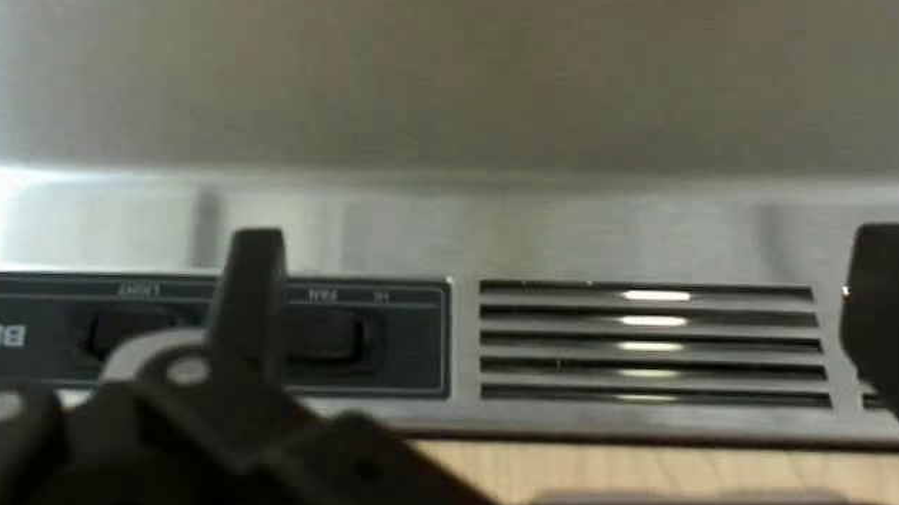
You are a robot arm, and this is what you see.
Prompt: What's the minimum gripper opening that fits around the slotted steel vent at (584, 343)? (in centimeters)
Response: 2.9cm

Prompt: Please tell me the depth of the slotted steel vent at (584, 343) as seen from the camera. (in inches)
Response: 10.0in

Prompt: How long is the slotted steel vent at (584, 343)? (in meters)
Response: 0.082m

